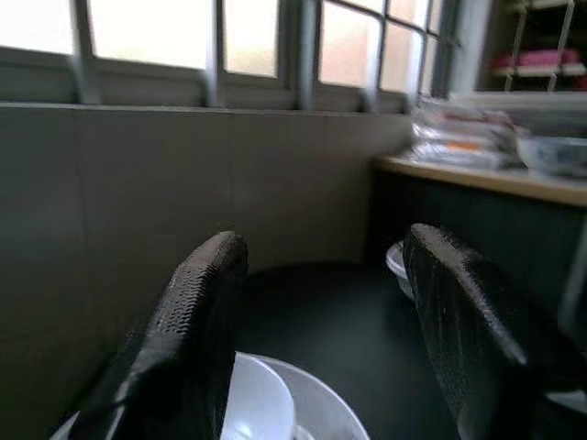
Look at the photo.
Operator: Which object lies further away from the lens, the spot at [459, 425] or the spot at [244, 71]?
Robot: the spot at [244, 71]
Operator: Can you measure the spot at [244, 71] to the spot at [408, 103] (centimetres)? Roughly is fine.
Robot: It's about 46 centimetres.
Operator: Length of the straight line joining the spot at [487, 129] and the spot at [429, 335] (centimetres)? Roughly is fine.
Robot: ~76 centimetres
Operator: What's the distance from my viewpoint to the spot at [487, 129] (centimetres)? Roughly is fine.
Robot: It's 73 centimetres away.
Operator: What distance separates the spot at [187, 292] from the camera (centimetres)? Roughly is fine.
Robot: The camera is 7 centimetres from the spot at [187, 292].
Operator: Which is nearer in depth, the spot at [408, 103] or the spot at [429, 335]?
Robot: It's the spot at [429, 335].
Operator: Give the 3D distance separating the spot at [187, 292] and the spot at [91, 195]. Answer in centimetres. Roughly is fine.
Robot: Close to 37 centimetres.
